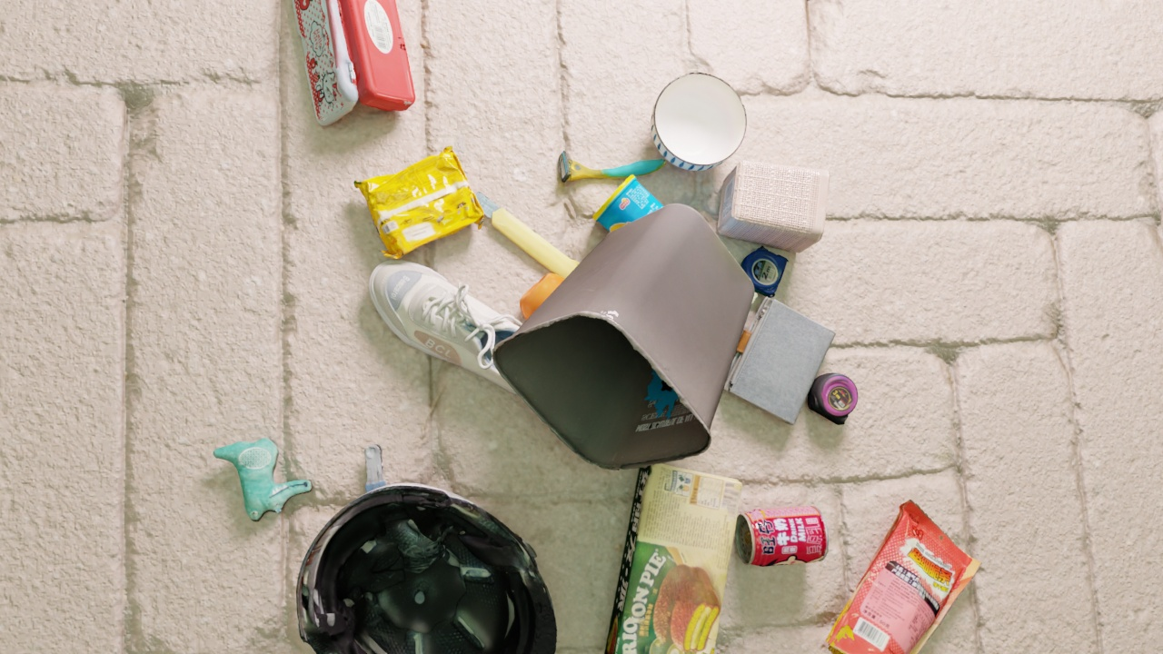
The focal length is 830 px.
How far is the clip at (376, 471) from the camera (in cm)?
95.2
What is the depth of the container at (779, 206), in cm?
102.5
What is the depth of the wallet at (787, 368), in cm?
102.9
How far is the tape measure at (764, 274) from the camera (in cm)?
104.5
